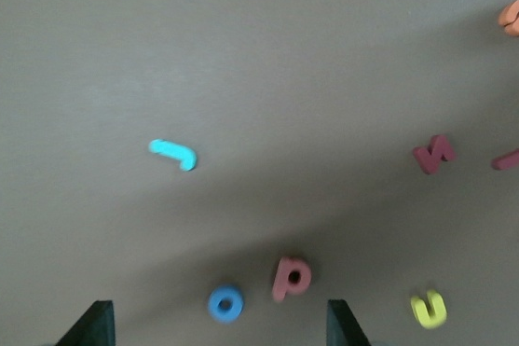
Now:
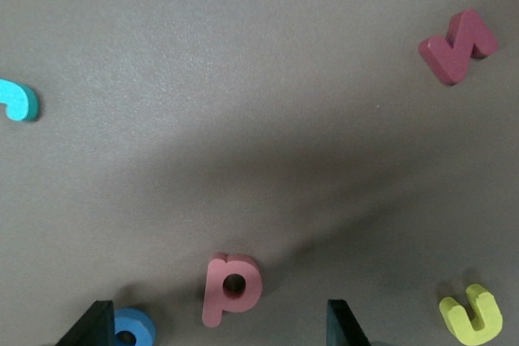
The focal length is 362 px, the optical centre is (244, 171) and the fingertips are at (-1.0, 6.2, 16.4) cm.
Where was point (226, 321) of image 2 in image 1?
[287, 298]
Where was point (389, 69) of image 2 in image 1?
[394, 160]
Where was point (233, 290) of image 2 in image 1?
[293, 280]
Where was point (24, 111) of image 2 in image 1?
[190, 165]
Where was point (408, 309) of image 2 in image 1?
[392, 301]
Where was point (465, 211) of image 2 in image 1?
[430, 245]
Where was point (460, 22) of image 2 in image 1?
[436, 141]
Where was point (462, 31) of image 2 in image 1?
[437, 146]
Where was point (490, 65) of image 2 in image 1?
[451, 165]
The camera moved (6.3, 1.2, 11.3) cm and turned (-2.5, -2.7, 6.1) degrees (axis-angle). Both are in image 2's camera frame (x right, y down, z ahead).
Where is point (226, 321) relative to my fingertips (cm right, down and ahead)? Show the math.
In image 1: (287, 298)
Lens distortion: small
With the camera's turn undone = (287, 298) rotated by (2.5, 2.7, -6.1) degrees = (316, 275)
Disparity in x = 316 − 226 = 90 px
Pixels from centre = 316 − 244 = 72 px
Depth = (focal length × move right − pixels from centre × move ahead) ÷ disparity = (362 × 6.3 − 72 × 11.3) ÷ 90 = (2280.6 − 813.6) ÷ 90 = 1467 ÷ 90 = 16.3 cm
Right of the camera = (x − centre x) × depth ÷ focal length = (226 − 244) × 16.3 ÷ 362 = -0.8 cm
Down from the camera = (y − centre y) × depth ÷ focal length = (321 − 171) × 16.3 ÷ 362 = 6.8 cm
Offset = (right, down, depth) − fingertips = (-0.8, 6.8, 16.3) − (-1.0, 6.2, 16.4) = (0.2, 0.6, -0.1) cm
Between the fingers? yes
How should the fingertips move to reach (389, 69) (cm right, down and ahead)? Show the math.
In image 1: (394, 160)
Lens distortion: small
With the camera's turn undone = (394, 160) rotated by (2.5, 2.7, -6.1) degrees = (412, 127)
Disparity in y = 127 − 69 = 58 px
Pixels from centre = 127 − 171 = -44 px
Depth = (focal length × move down − pixels from centre × move ahead) ÷ disparity = (362 × 1.2 − (-44) × 11.3) ÷ 58 = (434.4 − (-497.2)) ÷ 58 = 931.6 ÷ 58 = 16.1 cm
Right of the camera = (x − centre x) × depth ÷ focal length = (389 − 244) × 16.1 ÷ 362 = 6.4 cm
Down from the camera = (y − centre y) × depth ÷ focal length = (69 − 171) × 16.1 ÷ 362 = -4.5 cm
Offset = (right, down, depth) − fingertips = (6.4, -4.5, 16.1) − (-1.0, 6.2, 16.4) = (7.4, -10.7, -0.3) cm
Between the fingers? no
